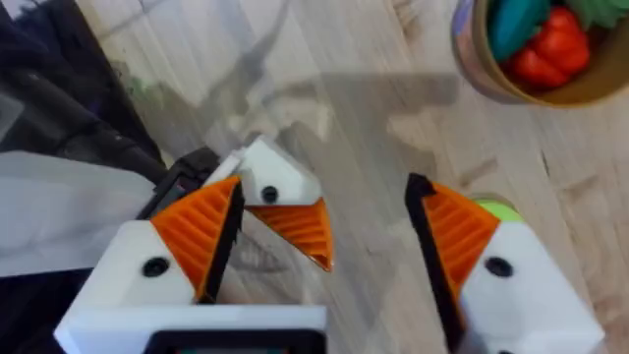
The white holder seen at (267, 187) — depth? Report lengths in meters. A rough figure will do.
Estimated at 0.22 meters.
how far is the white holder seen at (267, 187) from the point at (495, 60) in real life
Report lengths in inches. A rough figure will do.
Straight line: 8 inches.
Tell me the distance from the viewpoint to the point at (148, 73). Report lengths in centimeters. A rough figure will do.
Approximately 38 centimeters.
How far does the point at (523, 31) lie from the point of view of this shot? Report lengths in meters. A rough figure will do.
Depth: 0.26 meters.
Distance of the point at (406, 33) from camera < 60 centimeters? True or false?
True
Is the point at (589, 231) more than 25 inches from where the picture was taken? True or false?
False
